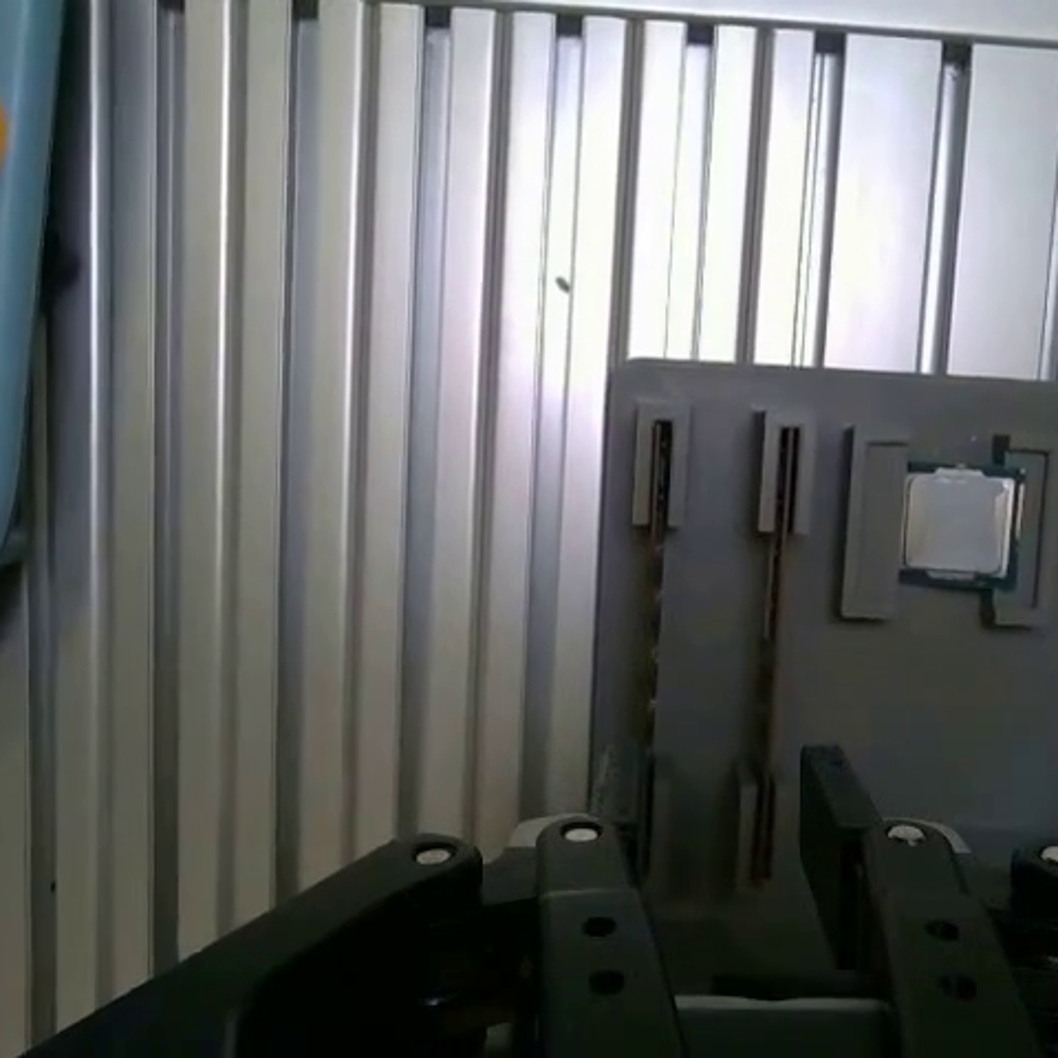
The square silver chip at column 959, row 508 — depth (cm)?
Maybe 26.2 cm.
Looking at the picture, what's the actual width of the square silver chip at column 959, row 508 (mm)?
Around 32 mm, I'd say.
